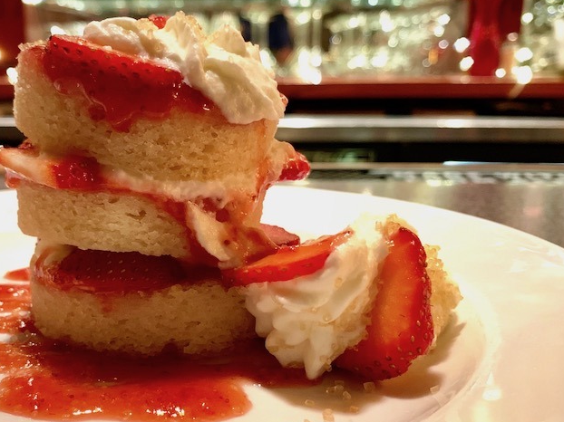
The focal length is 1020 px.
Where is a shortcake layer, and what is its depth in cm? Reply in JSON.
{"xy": [141, 207], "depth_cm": 23.6}
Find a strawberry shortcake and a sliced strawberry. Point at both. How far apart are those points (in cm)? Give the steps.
Strawberry shortcake: at (194, 210), depth ~ 23.2 cm
Sliced strawberry: at (117, 83), depth ~ 22.5 cm
Offset in the image plane ~ 3.3 cm
Depth offset = 23.2 - 22.5 = 0.7 cm
Straight-line distance = sqrt(offset in the image plane**2 + depth offset**2) = sqrt(3.3**2 + 0.7**2) = 3.4 cm
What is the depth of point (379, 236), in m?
0.221
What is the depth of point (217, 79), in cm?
23.0
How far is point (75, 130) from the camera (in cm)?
23.4
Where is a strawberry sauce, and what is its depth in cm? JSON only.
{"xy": [71, 370], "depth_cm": 23.2}
